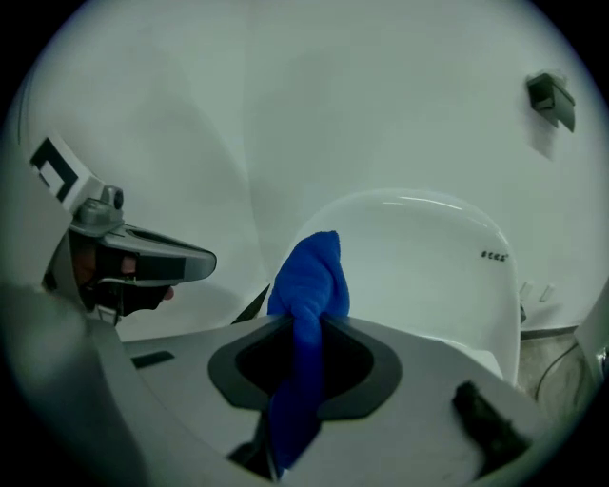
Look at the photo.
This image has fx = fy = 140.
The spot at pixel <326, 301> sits 103 millimetres from the camera.
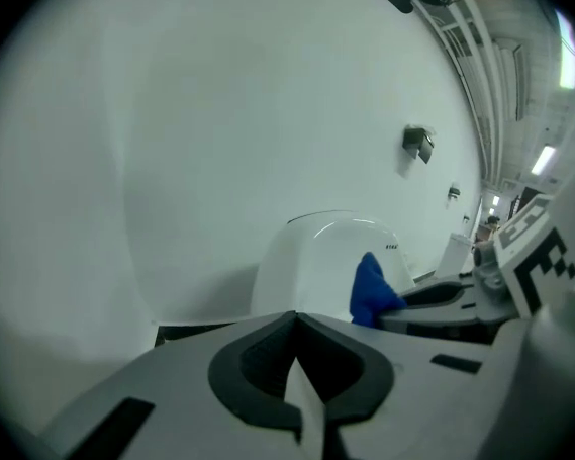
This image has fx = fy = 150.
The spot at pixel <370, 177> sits 591 millimetres from the camera.
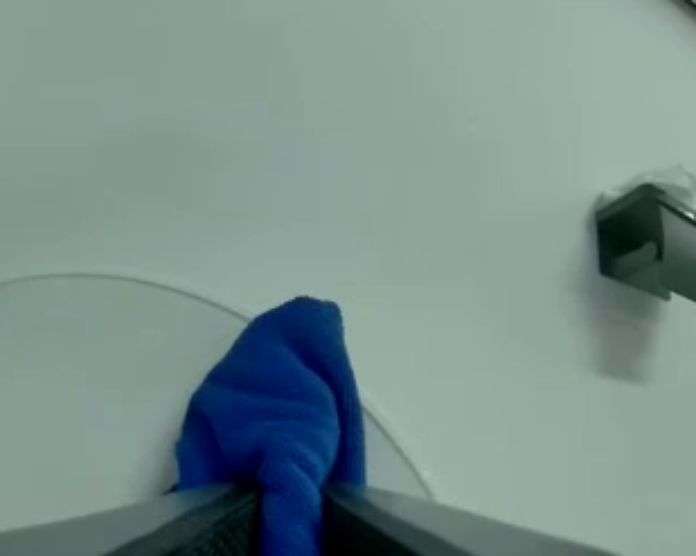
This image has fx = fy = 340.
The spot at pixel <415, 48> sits 511 millimetres from the camera.
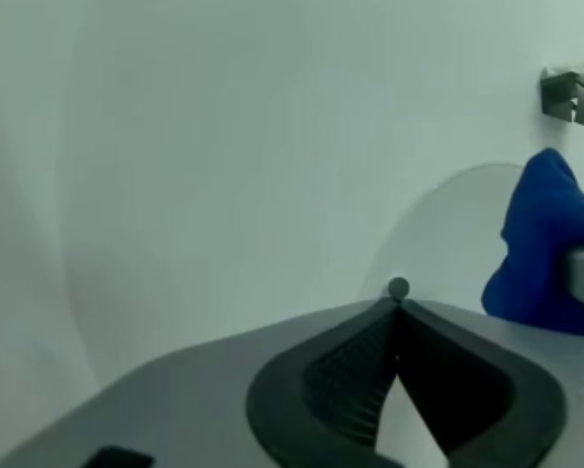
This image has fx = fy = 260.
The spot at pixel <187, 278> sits 448 millimetres from the camera.
